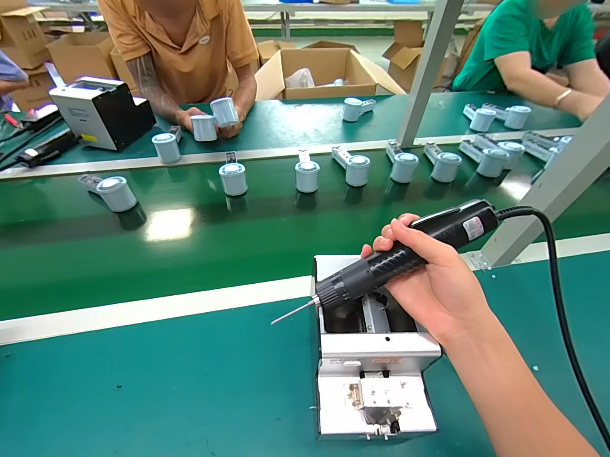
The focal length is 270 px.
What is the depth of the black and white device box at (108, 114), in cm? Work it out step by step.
Edge pixels: (60, 114), (153, 114)
Actual size ≈ 26.1 cm
Size in the image = 153 - 60 = 93 px
Distance from the camera = focal length × actual size / size in the image = 270 × 26.1 / 93 = 75.8 cm
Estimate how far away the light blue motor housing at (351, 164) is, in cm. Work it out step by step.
Edge pixels: (333, 147), (363, 186)
Actual size ≈ 13.1 cm
Size in the image = √((363 - 333)² + (186 - 147)²) = 49 px
Distance from the camera = focal length × actual size / size in the image = 270 × 13.1 / 49 = 72.2 cm
